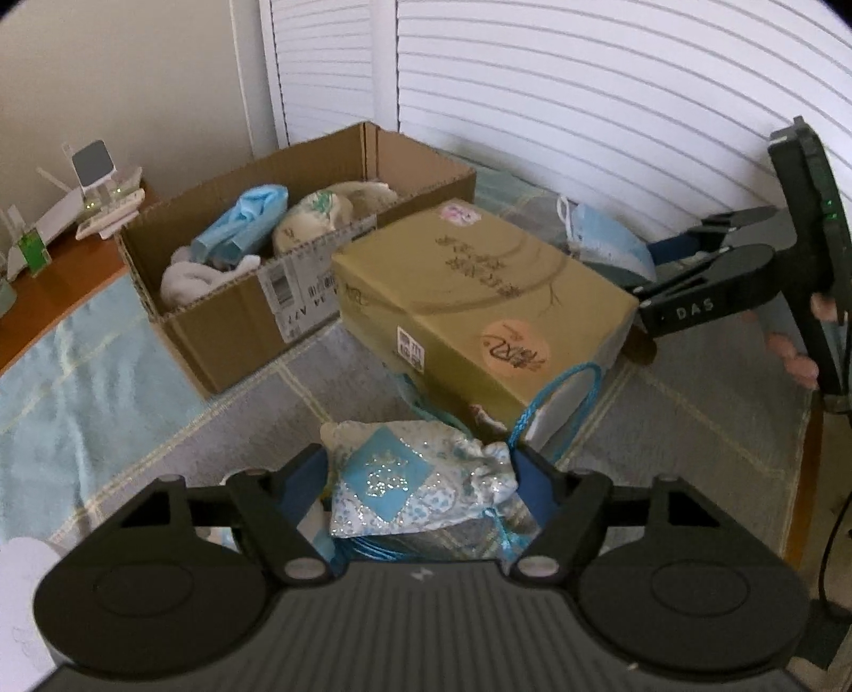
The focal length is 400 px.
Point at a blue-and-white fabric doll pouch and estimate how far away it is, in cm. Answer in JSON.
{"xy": [403, 477], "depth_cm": 13.9}
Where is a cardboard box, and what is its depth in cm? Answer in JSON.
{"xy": [459, 298], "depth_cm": 17.2}
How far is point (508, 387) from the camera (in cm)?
14.5
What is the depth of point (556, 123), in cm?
32.7
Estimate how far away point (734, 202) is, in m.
0.239
